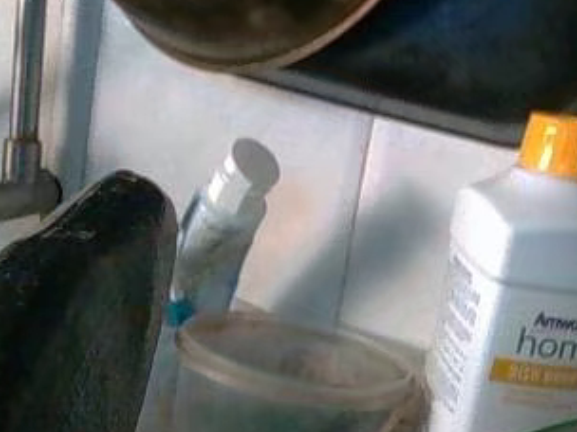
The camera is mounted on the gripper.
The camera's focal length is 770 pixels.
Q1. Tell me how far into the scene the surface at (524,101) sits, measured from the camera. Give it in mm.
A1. approx. 339 mm

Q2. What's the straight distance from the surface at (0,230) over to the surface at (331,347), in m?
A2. approx. 0.267 m

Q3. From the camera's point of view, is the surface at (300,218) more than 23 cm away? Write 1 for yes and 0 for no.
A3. 1

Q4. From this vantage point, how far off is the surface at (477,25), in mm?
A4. approx. 334 mm

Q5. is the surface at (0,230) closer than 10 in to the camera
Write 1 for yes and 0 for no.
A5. 0

